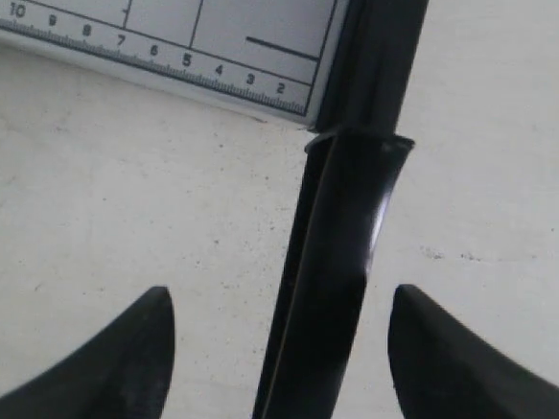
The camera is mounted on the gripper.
Question: I want to know how far the surface at (375,309) is from the camera.
1: 28 inches
2: 15 inches
3: 8 inches
4: 4 inches
Answer: 3

Question: Does the surface at (81,316) sit beyond the 10 inches mark from the camera?
1: No
2: Yes
Answer: 1

Question: What's the camera depth reading for the surface at (54,279)?
1: 2 inches
2: 7 inches
3: 4 inches
4: 1 inch
Answer: 2

Question: Is the surface at (476,196) nearer than 4.7 inches to the camera or not?
1: No
2: Yes
Answer: 1

Question: Is the surface at (152,152) nearer than 3 inches to the camera or not?
1: No
2: Yes
Answer: 1

Question: Can you estimate how far the surface at (152,152) is from the surface at (375,309)?
1: 1 inch
2: 4 inches
3: 2 inches
Answer: 2

